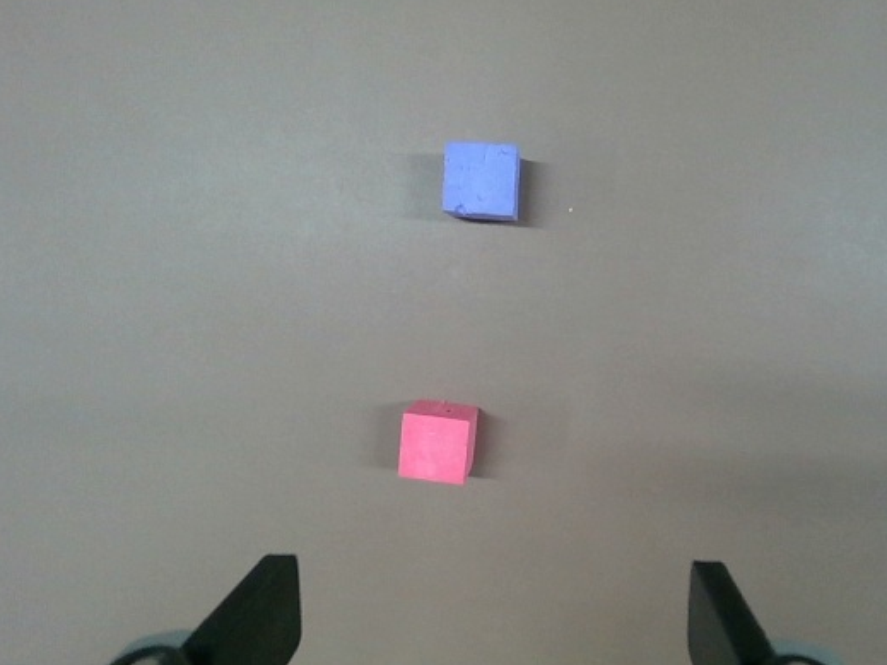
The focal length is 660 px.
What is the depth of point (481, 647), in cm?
67.1
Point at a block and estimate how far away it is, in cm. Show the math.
Location: (438, 429)
Edges: (402, 436), (474, 445)
Apparent size = sqrt((474 - 402)**2 + (445 - 436)**2) = 73 px
Real size ~ 6.5 cm
Distance from the camera = focal length * real size / apparent size = 660 * 6.5 / 73 = 58.8 cm
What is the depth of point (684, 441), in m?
0.641
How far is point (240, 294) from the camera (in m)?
0.639
